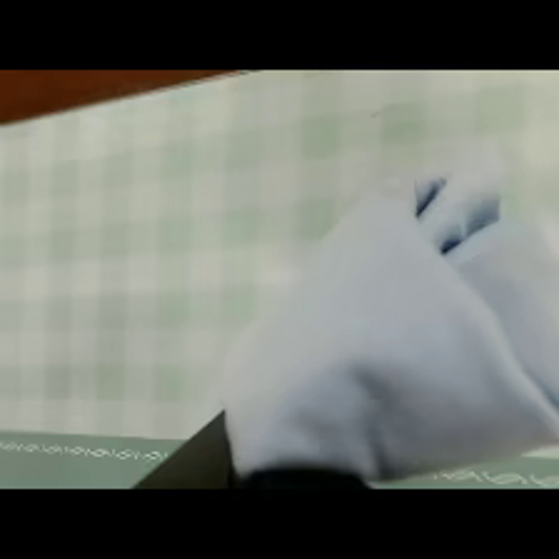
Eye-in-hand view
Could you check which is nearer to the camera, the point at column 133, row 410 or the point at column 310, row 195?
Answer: point at column 310, row 195
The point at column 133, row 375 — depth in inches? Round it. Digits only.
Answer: 25
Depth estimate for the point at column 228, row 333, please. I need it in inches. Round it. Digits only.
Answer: 23
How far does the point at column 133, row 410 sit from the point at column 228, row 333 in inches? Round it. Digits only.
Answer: 6
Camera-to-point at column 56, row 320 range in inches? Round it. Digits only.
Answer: 26
